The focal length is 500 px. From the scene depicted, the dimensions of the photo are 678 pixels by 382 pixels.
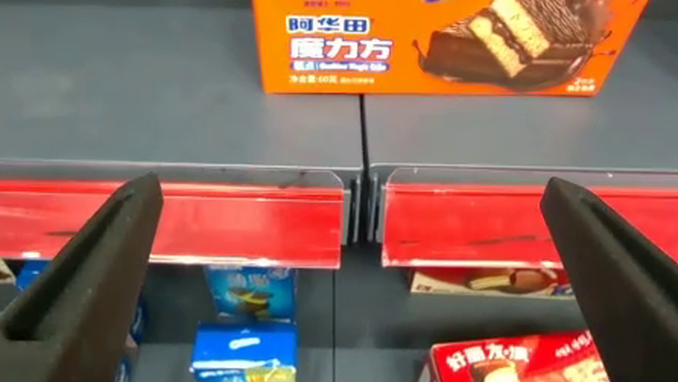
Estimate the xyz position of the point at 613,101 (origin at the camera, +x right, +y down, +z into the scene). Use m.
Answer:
(0.146, -0.048, 0.272)

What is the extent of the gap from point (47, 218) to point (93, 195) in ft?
0.094

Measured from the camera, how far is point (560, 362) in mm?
491

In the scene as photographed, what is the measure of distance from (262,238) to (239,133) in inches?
2.11

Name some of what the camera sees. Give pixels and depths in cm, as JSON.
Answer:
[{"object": "orange box", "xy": [459, 9], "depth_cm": 23.3}]

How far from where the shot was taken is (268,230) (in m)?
0.236

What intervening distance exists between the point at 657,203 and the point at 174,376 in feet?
1.732

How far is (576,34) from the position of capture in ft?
0.795

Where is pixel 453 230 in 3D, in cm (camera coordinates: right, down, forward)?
(5.4, 1.9, 23.9)

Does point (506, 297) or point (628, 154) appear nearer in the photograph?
point (628, 154)

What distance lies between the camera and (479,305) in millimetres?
650

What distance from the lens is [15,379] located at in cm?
6.6

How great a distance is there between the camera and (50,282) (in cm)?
8.1

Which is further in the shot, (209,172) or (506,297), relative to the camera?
(506,297)

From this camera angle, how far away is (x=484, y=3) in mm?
230

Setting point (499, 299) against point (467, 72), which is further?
point (499, 299)

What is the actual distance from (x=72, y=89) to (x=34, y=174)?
0.059 metres

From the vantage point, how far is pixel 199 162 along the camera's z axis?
0.764 feet
